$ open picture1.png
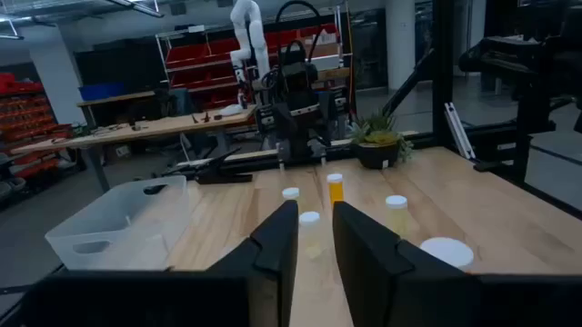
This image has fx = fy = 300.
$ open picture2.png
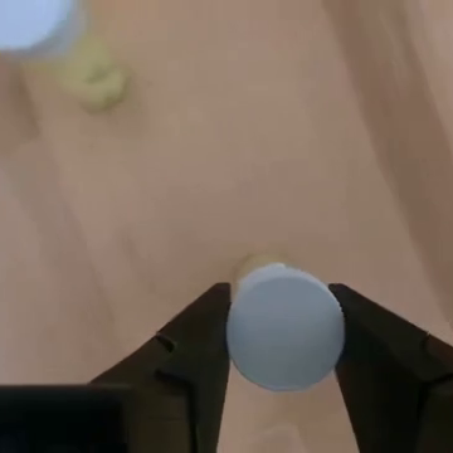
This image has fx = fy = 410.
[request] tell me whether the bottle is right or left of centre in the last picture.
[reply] left
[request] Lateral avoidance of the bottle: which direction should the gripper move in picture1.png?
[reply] left
